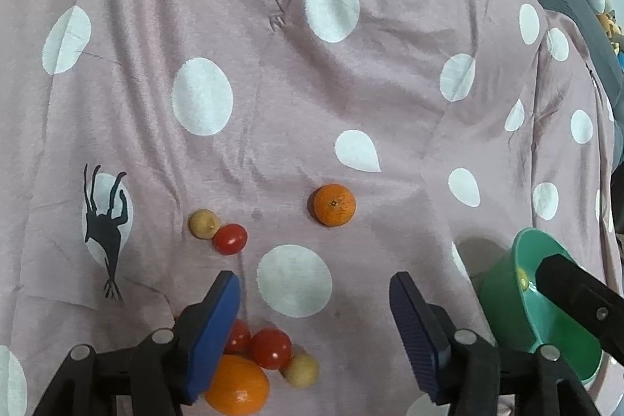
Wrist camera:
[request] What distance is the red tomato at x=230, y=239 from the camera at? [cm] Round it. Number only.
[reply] 25
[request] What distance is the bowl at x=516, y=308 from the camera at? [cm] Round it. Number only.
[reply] 22
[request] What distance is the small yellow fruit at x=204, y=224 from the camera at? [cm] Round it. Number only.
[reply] 24
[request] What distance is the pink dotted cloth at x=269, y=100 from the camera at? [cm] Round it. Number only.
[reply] 30
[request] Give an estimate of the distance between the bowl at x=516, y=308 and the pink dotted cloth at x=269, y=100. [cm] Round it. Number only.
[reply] 32
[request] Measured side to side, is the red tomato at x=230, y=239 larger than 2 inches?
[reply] No.
